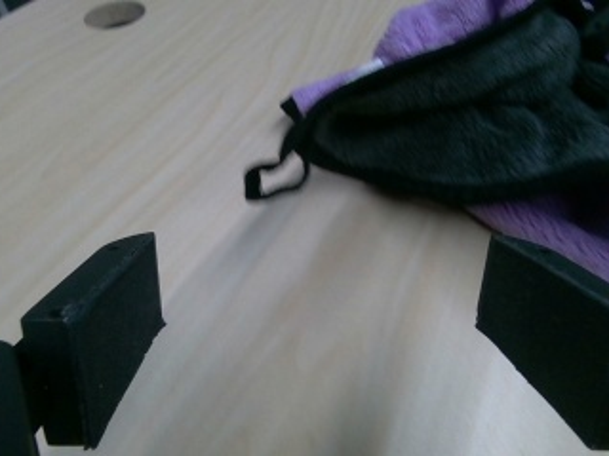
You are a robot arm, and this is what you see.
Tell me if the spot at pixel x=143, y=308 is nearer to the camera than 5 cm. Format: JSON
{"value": false}
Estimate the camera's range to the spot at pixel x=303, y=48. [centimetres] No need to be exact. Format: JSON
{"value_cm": 30}
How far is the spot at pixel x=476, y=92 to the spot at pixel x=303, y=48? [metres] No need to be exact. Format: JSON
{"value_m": 0.15}
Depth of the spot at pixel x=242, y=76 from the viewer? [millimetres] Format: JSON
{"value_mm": 275}
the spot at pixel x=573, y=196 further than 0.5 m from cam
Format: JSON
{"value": false}
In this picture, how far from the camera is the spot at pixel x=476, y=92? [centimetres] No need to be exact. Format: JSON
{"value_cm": 19}
